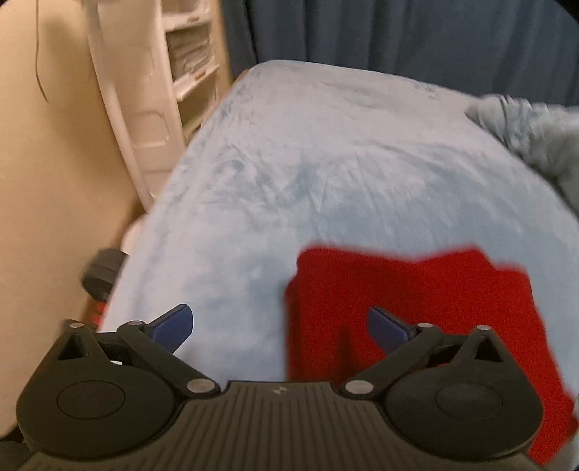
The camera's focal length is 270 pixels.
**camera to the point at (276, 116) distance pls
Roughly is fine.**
58 centimeters

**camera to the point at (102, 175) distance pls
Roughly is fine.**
72 centimeters

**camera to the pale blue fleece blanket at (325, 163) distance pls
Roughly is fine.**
45 centimeters

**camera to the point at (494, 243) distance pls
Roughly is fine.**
33 centimeters

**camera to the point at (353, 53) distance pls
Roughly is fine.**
90 centimeters

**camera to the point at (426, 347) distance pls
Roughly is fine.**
8 centimeters

